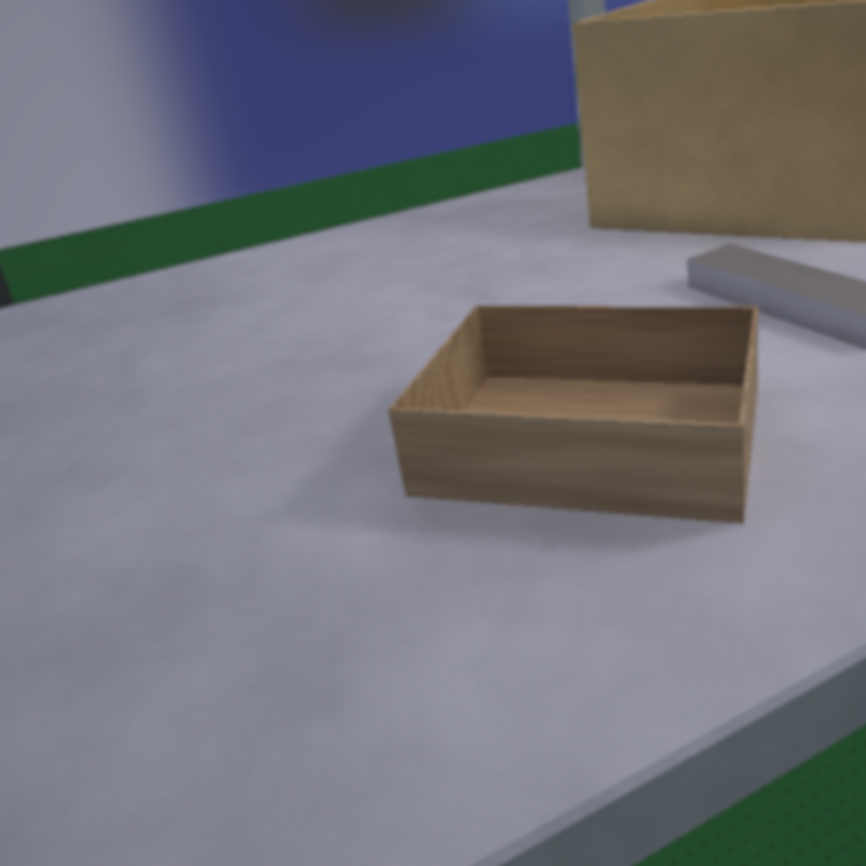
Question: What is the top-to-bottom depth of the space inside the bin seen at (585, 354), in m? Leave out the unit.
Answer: 0.036

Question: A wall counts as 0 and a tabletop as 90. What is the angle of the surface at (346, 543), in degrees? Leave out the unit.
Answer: 90

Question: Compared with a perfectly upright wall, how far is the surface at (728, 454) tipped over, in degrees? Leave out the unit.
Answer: 0

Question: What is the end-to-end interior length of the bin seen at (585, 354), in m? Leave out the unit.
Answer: 0.119

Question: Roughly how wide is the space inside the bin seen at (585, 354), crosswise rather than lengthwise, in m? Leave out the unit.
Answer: 0.092

